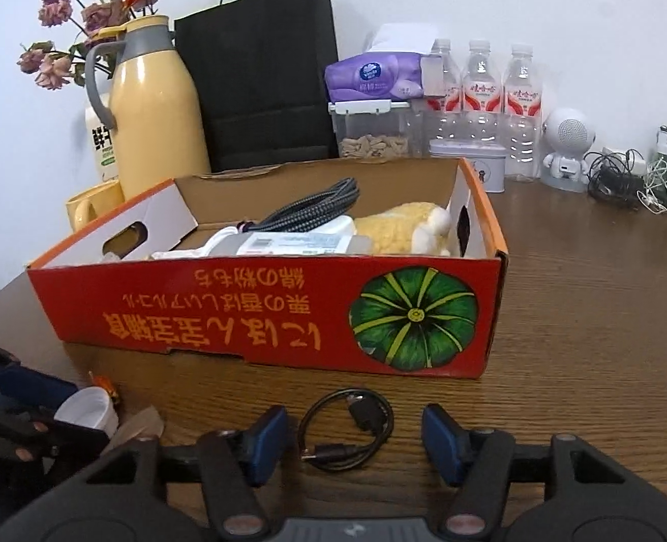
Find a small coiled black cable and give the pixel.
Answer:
(347, 430)

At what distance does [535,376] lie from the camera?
0.581 ft

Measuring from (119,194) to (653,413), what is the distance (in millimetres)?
637

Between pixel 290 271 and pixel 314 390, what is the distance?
6.5 cm

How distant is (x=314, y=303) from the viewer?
0.177m

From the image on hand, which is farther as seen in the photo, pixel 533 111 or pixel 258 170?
pixel 533 111

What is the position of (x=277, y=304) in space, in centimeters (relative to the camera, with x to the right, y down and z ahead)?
(-2.7, 1.6, 18.3)

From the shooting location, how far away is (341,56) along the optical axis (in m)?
0.563

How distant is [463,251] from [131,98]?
0.455 metres

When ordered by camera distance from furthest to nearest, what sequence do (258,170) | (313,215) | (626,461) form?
(258,170)
(313,215)
(626,461)

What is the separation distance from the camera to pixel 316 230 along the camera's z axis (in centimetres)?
21.9

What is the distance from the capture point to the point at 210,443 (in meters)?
0.084

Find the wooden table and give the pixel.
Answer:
(609, 339)

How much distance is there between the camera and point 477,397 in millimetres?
171

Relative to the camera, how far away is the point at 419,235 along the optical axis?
0.216 m

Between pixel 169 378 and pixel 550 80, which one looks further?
pixel 550 80

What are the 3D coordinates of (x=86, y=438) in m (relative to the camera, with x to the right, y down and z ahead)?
(-0.119, 0.073, 0.138)

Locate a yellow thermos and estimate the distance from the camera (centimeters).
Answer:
(156, 109), 43.4 centimeters

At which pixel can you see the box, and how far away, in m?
[252,313], 0.189 m

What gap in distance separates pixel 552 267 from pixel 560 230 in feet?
0.343

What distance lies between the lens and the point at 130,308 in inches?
8.29
